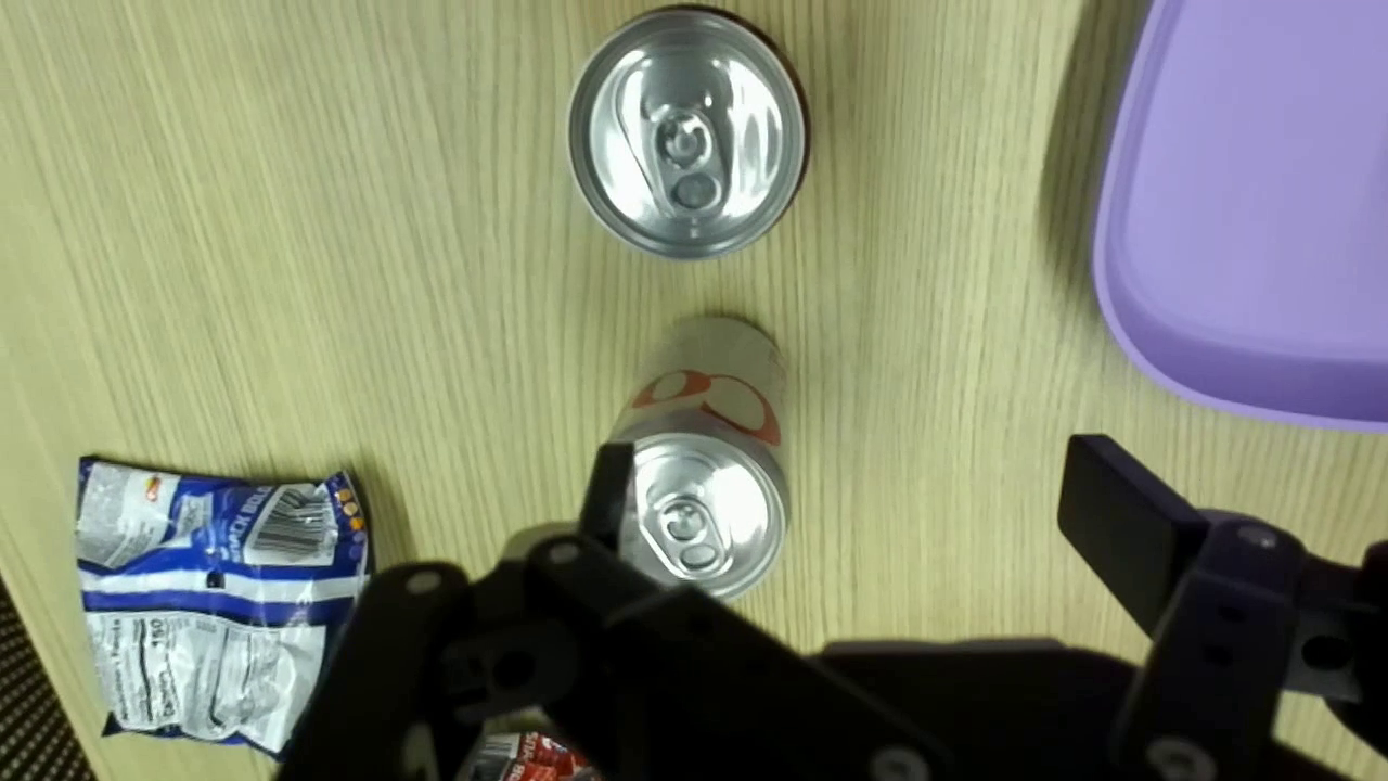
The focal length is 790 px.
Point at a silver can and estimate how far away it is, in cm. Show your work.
Location: (686, 112)
Opposite edges: (568, 132), (806, 132)
Apparent size = 806 − 568 = 238 px
Real size ≈ 5.4 cm
Depth = focal length × real size / apparent size = 790 × 5.4 / 238 = 17.9 cm
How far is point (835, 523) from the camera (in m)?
0.33
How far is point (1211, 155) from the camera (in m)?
0.26
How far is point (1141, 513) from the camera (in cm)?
12.9
